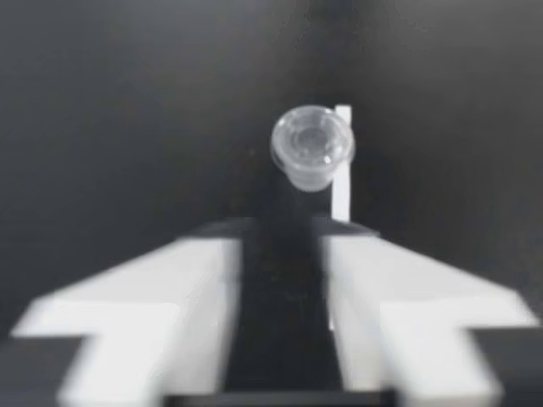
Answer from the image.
* **the plastic cup at (311,156) compared to the point at (517,82), nearer:** The plastic cup at (311,156)
* **the point at (449,73) camera depth:** 350 millimetres
* **sensor-to-point at (95,155) distance:** 324 millimetres
* **the point at (145,164) z-depth:** 320 millimetres
* **lens-to-point at (501,175) distance:** 310 millimetres
* **distance the point at (32,175) to the plastic cup at (311,156):** 167 millimetres
* **the point at (32,175) depth:** 318 millimetres
* **the point at (517,112) z-depth:** 333 millimetres
